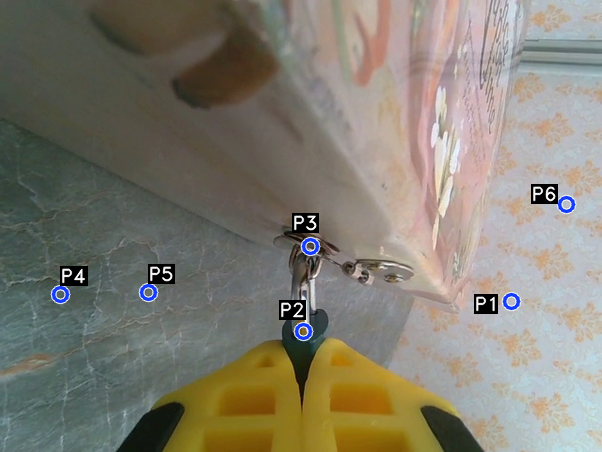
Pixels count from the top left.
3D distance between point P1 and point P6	17.7 cm
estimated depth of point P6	58.1 cm
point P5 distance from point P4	3.6 cm
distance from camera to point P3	9.2 cm
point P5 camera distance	15.9 cm
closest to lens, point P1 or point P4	point P4
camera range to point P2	8.9 cm
